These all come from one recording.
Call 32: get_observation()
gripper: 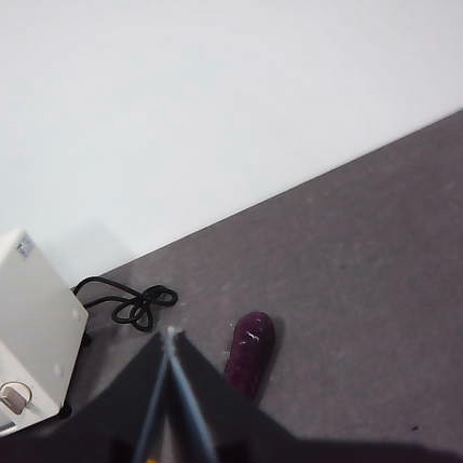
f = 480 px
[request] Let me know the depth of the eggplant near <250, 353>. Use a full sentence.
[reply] The eggplant near <250, 353> sits 50.4 centimeters from the camera.
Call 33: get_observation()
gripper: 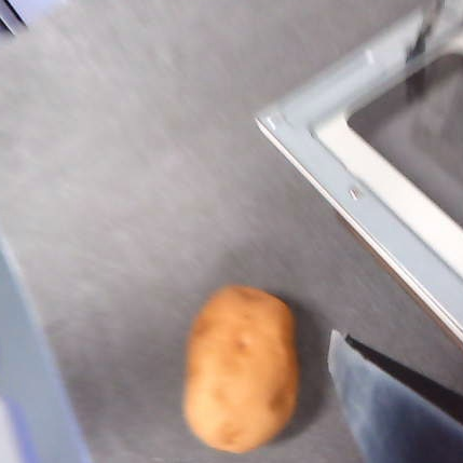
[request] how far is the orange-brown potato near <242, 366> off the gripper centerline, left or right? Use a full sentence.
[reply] Laterally, the orange-brown potato near <242, 366> lies away from the gripper tips by 3.7 centimeters to the right.
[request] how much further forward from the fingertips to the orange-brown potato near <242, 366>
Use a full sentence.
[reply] Depth-wise, along the approach, the orange-brown potato near <242, 366> lies in front of the fingers by 10.1 centimeters.
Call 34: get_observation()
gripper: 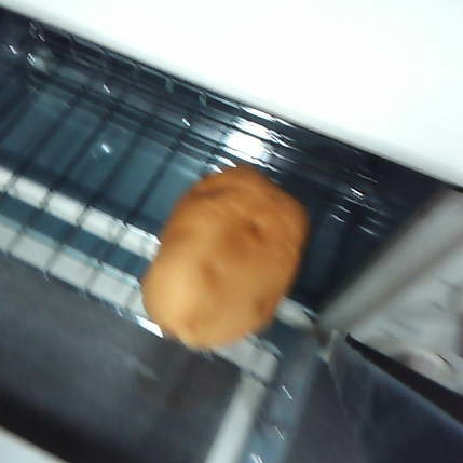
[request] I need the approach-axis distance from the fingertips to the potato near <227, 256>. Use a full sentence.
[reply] Looking down the gripper's axis, the fingertips are behind the potato near <227, 256> by 6.5 centimeters.
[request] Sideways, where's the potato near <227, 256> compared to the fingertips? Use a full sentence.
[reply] In the left-right direction, the potato near <227, 256> is displaced from the claw by 2.2 centimeters to the right.
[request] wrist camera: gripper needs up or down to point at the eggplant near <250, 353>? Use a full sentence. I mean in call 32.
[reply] To be aimed dead at the eggplant near <250, 353>, I should move in my camera view down.
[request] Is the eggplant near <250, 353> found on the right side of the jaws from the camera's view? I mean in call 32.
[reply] yes
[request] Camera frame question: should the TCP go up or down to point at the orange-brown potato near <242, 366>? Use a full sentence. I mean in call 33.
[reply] Going by the hand-eye camera, the hand must shift toward the orange-brown potato near <242, 366> down.
